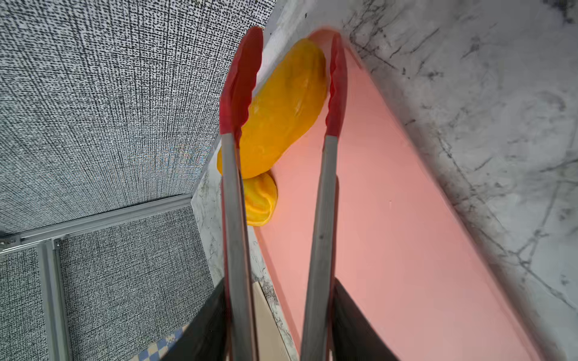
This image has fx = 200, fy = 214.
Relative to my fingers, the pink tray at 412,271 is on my right.
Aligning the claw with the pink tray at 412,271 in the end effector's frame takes 0.106 m right and 0.048 m down.
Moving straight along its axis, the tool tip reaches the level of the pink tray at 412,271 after 0.047 m.
